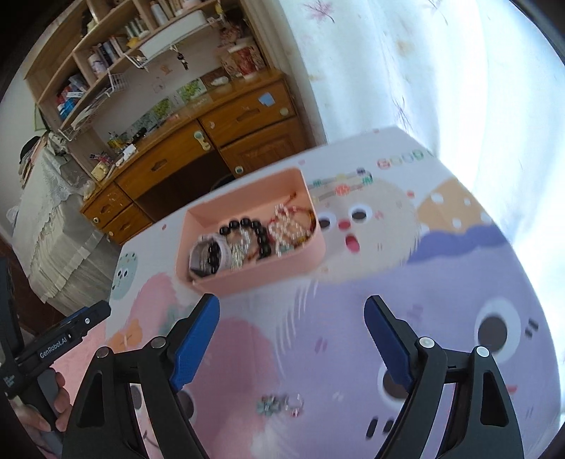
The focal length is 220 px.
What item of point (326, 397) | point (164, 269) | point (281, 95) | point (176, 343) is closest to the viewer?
point (176, 343)

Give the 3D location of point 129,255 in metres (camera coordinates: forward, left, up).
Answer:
(0.387, 0.367, -0.028)

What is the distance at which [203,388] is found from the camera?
19.2 centimetres

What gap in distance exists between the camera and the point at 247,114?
2.255ft

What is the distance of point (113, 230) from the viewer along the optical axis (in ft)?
2.951

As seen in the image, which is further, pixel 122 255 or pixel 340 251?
pixel 122 255

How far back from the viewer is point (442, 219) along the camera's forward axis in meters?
0.212

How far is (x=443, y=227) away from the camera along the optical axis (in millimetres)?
207

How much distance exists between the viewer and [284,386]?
6.88 inches

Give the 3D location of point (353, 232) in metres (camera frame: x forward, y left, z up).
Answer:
(0.244, -0.071, 0.012)

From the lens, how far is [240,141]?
0.765 m

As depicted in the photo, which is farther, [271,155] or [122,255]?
[271,155]

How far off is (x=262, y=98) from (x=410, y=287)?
758 millimetres

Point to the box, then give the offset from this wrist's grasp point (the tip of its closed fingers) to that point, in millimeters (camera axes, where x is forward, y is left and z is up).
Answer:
(268, 275), offset (96, 25, 2)

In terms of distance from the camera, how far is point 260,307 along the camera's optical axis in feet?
0.753

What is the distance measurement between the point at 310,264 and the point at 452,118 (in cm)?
26.5

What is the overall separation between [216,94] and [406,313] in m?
0.983

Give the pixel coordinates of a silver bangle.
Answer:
(208, 256)

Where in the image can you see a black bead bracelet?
(261, 233)

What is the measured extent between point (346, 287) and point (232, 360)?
145 mm
